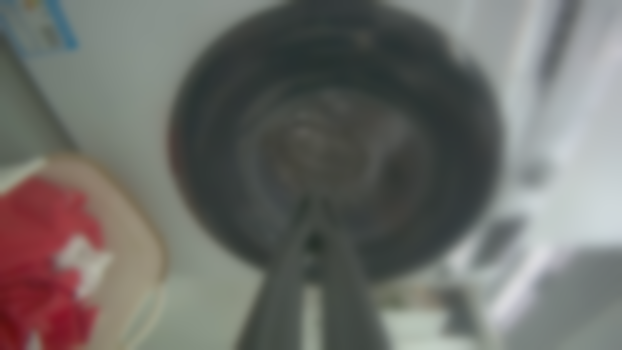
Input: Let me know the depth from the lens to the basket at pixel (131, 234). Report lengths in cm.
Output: 44.0 cm
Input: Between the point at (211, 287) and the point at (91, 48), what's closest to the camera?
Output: the point at (91, 48)
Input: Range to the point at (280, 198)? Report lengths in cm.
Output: 46.4 cm
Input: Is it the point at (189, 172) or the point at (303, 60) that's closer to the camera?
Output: the point at (303, 60)
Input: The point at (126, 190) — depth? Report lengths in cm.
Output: 40.4 cm
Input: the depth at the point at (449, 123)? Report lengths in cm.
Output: 30.8 cm
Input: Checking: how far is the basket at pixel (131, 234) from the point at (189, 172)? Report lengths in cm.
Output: 18.2 cm
